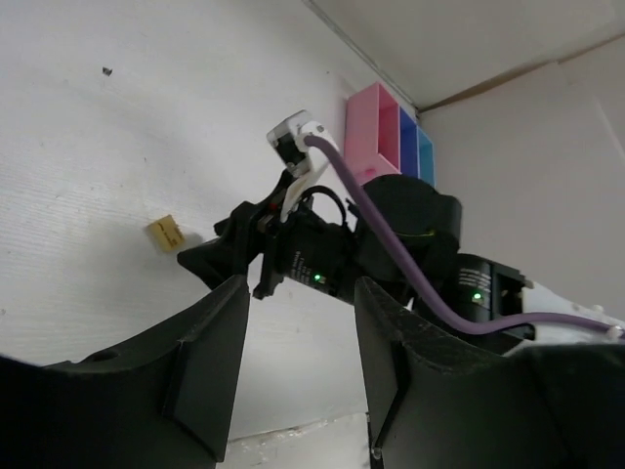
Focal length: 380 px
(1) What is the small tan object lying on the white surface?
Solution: A small block
(2) Please determine how far apart the spot at pixel (598, 46) and the spot at pixel (88, 116) are. [cm] Tell me briefly.
Solution: Estimated: 101.6 centimetres.
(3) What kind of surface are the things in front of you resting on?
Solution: A plain white, flat surface
(4) Can you estimate how far the spot at (168, 234) is from the spot at pixel (254, 254)? [cm] Tell me briefly.
Solution: About 11.6 centimetres apart.
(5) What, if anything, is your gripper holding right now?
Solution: The gripper isn't holding anything.
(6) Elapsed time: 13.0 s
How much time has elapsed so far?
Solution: 13.0 seconds have elapsed.
(7) Next, the distance between the spot at pixel (489, 396) and the spot at pixel (239, 24). [cm] Tell me briefly.
Solution: I get 60.5 centimetres.
